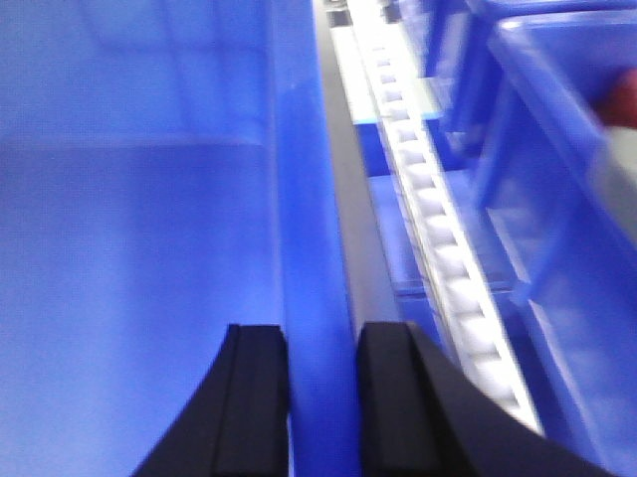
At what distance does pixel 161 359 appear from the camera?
251 mm

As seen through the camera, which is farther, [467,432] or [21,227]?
[21,227]

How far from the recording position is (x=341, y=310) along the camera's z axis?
114mm

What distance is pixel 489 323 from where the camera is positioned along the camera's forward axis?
391 mm

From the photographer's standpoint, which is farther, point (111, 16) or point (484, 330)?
point (484, 330)

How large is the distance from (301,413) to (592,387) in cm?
28.4

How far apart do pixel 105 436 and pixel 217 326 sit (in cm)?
7.2

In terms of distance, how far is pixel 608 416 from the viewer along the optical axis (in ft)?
1.022

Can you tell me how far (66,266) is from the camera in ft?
0.907

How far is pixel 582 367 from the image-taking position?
317 mm

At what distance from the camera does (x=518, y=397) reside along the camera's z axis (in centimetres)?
35.5

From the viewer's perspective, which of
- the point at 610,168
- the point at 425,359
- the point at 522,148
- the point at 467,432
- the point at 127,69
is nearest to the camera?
the point at 467,432

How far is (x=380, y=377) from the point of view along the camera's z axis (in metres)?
0.094

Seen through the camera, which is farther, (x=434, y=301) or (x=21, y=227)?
(x=434, y=301)

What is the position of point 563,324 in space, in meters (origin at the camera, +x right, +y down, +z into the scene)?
(0.160, 0.065, 0.319)

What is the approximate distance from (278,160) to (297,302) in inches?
2.85

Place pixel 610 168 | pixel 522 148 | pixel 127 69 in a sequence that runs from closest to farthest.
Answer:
1. pixel 610 168
2. pixel 127 69
3. pixel 522 148

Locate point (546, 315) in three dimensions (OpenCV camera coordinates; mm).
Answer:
(156, 63, 335)

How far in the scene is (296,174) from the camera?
0.140 m

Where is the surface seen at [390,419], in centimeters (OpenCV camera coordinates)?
(1.2, 3.3, 8.2)

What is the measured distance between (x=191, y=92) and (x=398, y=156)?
0.912ft

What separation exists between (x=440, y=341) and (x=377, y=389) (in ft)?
1.064

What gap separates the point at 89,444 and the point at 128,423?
19 millimetres
